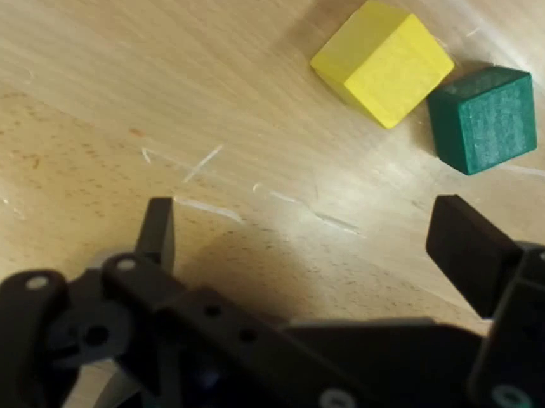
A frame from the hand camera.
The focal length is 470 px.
Can you estimate how far point [379, 337] is from point [146, 228], in centimeters? Just the number. -> 7.1
Identify the one closer to the camera: point [63, 18] or point [379, 337]. -> point [379, 337]
Does the camera see point [146, 228] at a greater distance than point [508, 29]? (yes/no) -> no
Tell me how far into the scene point [336, 185] sits, measured from the camera. Give it in centimeters. Just the number. -> 26.2
How far is point [469, 137] from me, looking through this camera, in centimeters? Just the number. -> 23.6
